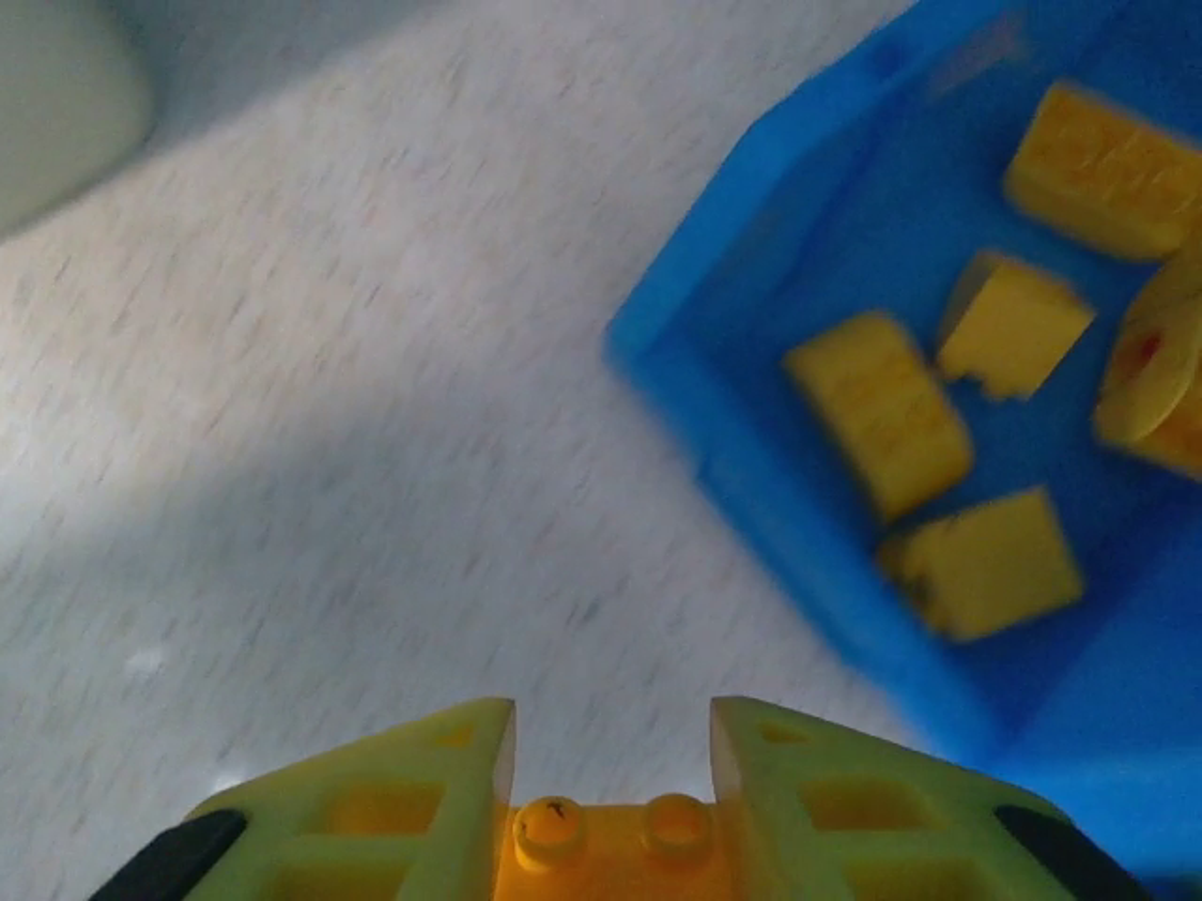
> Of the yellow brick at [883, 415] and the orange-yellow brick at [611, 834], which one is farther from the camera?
The yellow brick.
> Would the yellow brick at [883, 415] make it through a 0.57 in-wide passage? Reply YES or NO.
NO.
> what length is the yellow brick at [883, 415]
~5.9 cm.
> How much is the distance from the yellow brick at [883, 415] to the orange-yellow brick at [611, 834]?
~17.0 cm.
